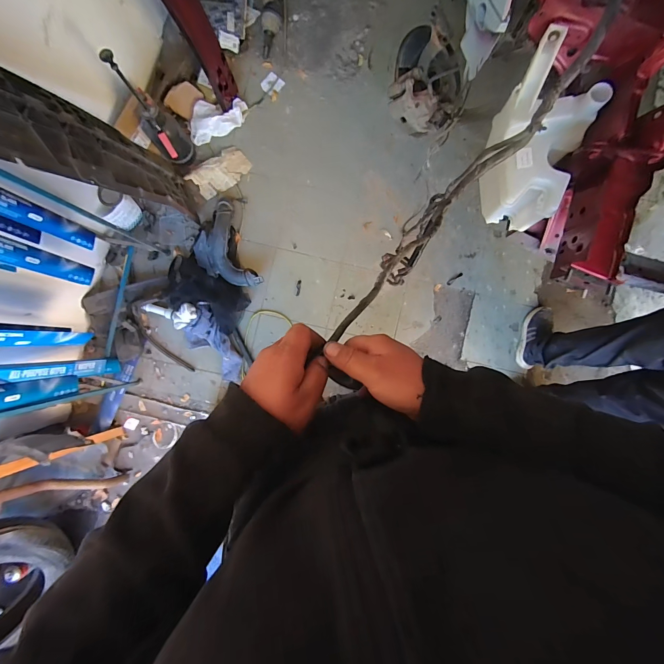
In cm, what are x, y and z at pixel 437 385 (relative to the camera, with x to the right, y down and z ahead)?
(10.2, 5.1, 31.3)

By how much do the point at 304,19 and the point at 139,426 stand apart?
6.402 feet

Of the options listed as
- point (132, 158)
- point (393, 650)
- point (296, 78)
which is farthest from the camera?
point (296, 78)

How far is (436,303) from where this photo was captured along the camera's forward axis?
145.3cm

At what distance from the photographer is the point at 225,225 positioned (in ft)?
4.384

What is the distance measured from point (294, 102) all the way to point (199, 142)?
0.461m

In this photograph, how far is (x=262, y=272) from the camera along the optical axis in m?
1.435

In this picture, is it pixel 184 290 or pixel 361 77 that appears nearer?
pixel 184 290

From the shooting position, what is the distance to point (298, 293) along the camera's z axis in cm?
144.1

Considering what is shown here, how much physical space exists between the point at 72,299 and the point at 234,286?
24.69 inches

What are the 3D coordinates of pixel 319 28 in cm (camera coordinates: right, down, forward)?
(-5.5, -135.7, 145.0)

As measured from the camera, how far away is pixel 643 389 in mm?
926

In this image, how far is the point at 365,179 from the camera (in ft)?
4.791

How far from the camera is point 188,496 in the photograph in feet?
0.899

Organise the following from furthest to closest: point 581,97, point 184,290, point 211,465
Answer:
1. point 184,290
2. point 581,97
3. point 211,465

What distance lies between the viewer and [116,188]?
3.276ft

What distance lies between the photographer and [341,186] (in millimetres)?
1477

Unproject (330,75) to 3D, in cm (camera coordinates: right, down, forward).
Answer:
(-0.6, -115.5, 145.7)

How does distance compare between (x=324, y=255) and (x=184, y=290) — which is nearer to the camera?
(x=184, y=290)

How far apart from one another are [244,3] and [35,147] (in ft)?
4.119

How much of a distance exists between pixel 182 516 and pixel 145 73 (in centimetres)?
181.0

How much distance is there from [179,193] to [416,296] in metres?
1.083

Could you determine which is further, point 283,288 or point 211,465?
point 283,288
